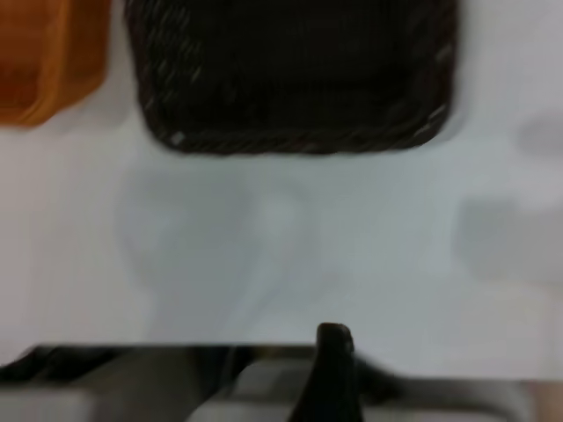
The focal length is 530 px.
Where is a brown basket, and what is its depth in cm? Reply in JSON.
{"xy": [241, 76], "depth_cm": 43.9}
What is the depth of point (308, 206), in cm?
43.3
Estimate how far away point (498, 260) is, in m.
0.380
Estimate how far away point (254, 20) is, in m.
0.433
